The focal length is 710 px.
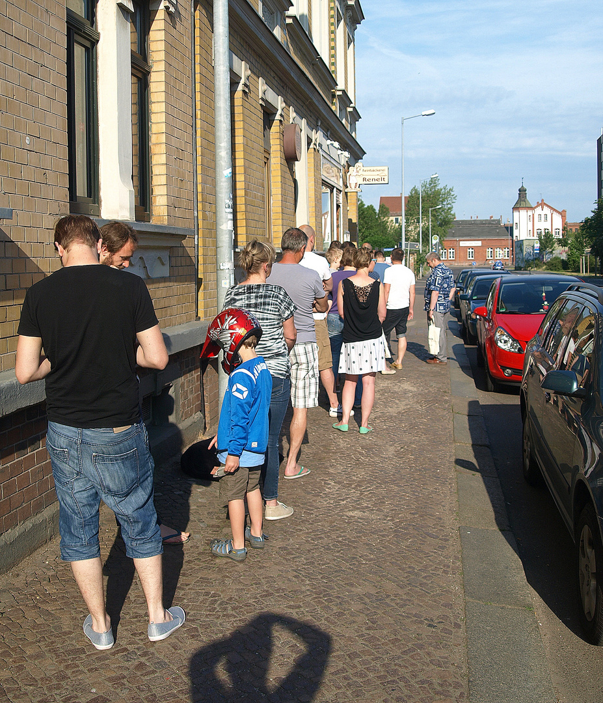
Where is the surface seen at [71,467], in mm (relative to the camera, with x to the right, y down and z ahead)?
(-1005, 505, 3113)

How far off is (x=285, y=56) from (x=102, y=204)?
6612 millimetres

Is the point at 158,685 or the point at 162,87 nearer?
the point at 158,685

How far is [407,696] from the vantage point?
9.78 feet

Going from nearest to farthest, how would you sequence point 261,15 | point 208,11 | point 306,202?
point 208,11 < point 261,15 < point 306,202

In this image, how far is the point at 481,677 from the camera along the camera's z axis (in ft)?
10.4

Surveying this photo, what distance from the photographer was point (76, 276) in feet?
9.88

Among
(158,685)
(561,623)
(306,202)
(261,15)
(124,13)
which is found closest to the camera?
(158,685)

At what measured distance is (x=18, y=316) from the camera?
14.4 ft

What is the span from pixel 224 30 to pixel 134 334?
13.9 feet

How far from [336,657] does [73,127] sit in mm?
4189

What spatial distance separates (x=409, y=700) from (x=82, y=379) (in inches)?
75.7

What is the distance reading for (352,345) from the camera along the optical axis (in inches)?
288

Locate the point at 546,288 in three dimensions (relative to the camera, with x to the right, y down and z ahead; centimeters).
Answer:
(386, -99, 1118)

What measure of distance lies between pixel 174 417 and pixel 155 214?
1.95 meters

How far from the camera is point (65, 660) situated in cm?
318

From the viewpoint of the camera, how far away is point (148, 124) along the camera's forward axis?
21.9ft

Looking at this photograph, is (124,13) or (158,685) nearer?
(158,685)

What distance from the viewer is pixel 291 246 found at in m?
5.58

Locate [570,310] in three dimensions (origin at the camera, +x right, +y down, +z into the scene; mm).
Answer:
(2010, -308, 5309)

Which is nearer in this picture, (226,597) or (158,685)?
(158,685)

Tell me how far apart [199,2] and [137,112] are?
203 cm

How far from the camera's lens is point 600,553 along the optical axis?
325 centimetres
